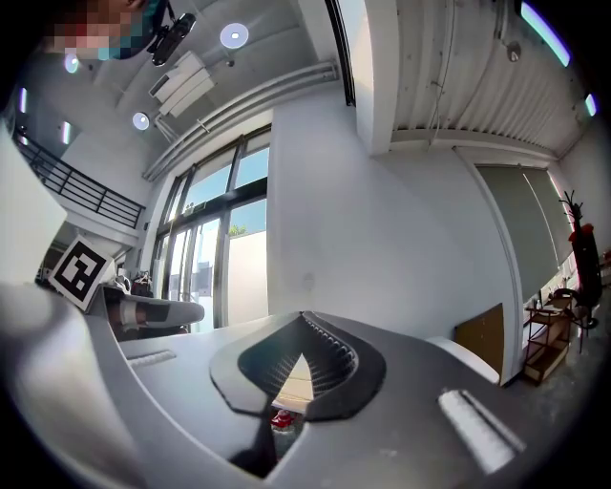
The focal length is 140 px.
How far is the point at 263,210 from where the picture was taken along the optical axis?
6.102 feet

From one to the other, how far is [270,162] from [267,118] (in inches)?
66.81

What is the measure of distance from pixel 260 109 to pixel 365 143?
2420 mm

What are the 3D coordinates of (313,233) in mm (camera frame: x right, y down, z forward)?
(80, -63, 1222)

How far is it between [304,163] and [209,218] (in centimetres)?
173.8

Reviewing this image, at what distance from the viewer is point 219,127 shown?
240.7cm

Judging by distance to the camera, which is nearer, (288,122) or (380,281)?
(380,281)

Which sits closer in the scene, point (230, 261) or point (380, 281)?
point (380, 281)

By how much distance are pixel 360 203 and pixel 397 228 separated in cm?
37.4

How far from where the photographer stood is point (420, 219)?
993 millimetres

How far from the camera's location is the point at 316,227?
1229 millimetres

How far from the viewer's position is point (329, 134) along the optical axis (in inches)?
60.79

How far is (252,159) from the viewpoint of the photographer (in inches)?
90.92

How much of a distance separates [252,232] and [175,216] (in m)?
2.176

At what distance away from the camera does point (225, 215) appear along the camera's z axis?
1.990m

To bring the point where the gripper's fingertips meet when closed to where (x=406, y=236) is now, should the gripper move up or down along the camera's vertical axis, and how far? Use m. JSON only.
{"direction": "up", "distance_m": 0.089}

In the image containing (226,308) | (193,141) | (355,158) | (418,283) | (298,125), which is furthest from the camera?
(193,141)

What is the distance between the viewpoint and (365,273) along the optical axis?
1015 millimetres

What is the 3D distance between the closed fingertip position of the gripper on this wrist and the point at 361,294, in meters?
1.029

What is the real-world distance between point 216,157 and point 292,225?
3030 millimetres

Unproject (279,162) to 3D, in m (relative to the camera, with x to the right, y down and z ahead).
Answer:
(-0.303, -0.949, 1.610)

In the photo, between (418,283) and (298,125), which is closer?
(418,283)

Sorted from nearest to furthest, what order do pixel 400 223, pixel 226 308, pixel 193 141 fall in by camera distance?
pixel 400 223 < pixel 226 308 < pixel 193 141

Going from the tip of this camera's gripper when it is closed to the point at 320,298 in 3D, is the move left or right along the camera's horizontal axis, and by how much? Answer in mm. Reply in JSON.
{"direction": "right", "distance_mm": 130}

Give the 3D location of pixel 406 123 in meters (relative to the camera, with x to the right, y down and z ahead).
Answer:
(1.095, -1.260, 1.089)

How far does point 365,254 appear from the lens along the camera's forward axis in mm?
1053

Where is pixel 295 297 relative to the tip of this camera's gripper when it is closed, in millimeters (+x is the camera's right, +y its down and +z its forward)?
(-63, 402, 1003)
